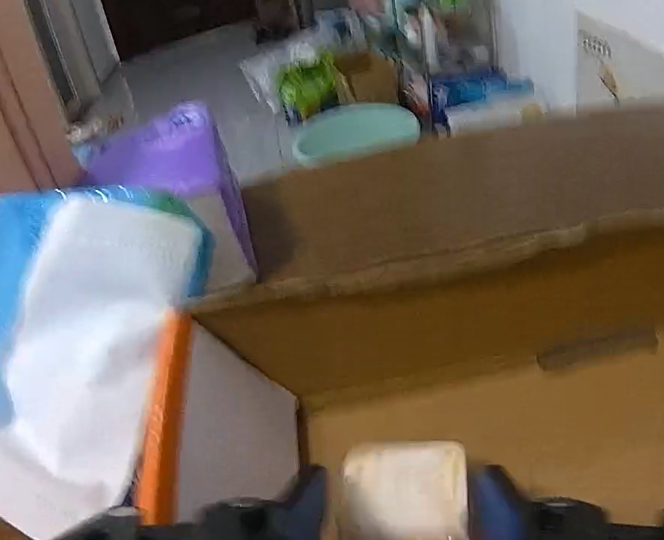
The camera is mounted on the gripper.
I want to know how far the cube seen at (406, 534) is from the camera. [inches] Number only. 5.5
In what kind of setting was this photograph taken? The photograph shows a cluttered indoor room with a smooth, light-coloured floor.
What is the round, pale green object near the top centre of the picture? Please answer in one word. Basin
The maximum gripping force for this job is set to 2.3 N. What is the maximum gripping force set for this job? 2.3 N
Find the depth of the spot at pixel (257, 259). [inches] Number only. 13.1
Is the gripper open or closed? The gripper is partly open, with its jaws on either side of a pale block-like object.
